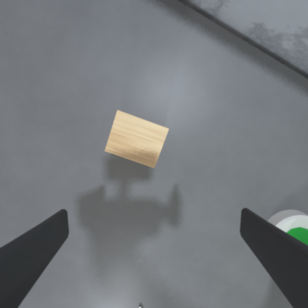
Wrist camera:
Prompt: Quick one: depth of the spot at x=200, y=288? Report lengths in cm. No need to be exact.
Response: 30 centimetres

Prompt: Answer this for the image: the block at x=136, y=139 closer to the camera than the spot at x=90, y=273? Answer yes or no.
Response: yes

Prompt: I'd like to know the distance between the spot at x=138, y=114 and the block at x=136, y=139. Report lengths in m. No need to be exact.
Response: 0.08 metres

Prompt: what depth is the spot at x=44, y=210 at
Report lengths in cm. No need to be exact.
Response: 28 centimetres

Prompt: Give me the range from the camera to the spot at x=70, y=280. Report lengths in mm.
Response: 299 millimetres

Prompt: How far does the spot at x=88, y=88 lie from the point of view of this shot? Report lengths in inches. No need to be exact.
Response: 10 inches

